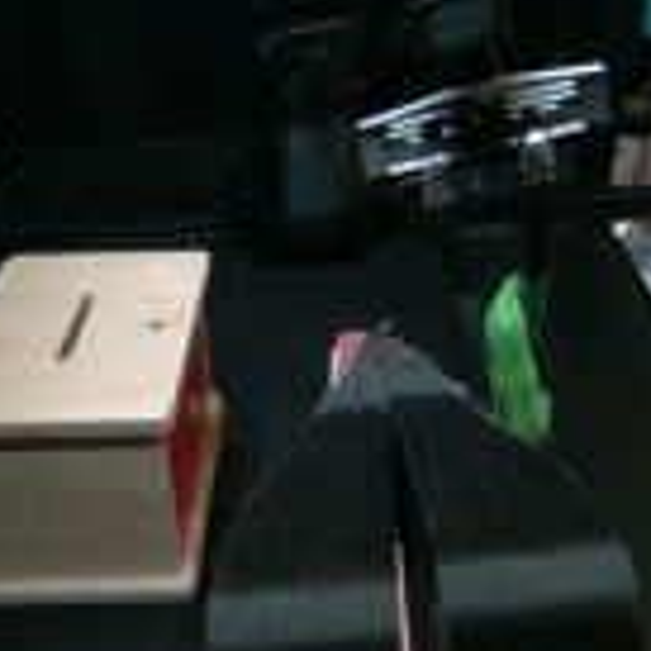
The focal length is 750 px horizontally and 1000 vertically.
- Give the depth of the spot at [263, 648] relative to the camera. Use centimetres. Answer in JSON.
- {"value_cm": 7.3}
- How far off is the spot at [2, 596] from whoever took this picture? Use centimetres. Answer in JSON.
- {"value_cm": 52.5}
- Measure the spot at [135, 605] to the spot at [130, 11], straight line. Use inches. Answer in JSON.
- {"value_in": 26.3}
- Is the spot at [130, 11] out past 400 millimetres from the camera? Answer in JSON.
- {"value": true}
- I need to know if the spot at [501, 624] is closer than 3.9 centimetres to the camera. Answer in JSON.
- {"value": false}
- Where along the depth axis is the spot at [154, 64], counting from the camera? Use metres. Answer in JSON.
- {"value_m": 1.019}
